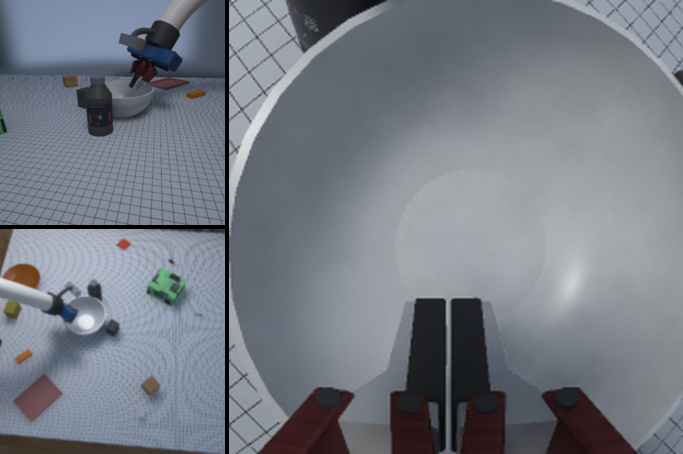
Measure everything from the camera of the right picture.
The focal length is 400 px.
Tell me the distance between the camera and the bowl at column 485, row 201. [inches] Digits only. 6.9
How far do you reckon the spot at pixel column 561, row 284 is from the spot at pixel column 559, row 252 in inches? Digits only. 0.6
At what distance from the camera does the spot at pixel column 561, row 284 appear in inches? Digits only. 7.1
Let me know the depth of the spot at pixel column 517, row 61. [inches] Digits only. 5.7
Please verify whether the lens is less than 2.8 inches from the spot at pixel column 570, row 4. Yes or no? No.
